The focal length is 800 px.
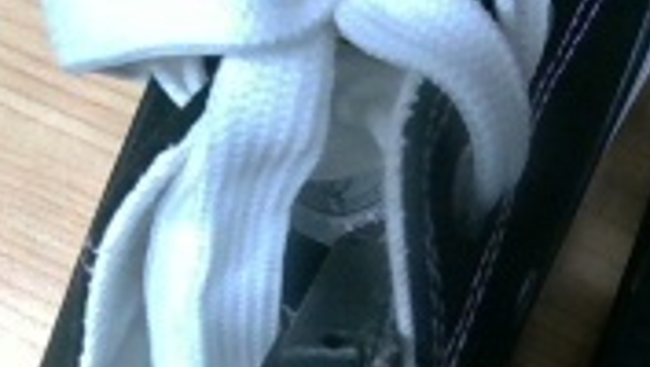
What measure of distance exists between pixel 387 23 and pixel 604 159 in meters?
0.092

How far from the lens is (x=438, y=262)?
0.246ft

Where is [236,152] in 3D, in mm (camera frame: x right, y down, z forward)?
(-8, -3, 82)

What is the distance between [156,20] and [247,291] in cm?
2.8

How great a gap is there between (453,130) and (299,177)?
18 mm

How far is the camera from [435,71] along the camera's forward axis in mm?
71

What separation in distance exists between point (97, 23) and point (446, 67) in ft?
0.115

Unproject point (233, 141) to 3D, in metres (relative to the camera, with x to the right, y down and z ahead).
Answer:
(-0.008, -0.004, 0.081)

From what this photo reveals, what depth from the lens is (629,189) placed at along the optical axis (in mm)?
148

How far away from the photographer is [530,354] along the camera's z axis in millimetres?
146

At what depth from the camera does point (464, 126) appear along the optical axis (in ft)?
0.241

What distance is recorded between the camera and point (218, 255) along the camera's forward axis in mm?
90

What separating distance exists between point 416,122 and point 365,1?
0.013 meters

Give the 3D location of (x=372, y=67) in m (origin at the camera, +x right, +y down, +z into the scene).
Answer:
(0.005, -0.011, 0.078)

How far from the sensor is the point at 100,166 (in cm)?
17.8

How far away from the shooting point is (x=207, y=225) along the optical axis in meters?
0.087

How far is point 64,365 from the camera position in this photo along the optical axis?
108 mm

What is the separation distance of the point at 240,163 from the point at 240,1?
0.63 inches
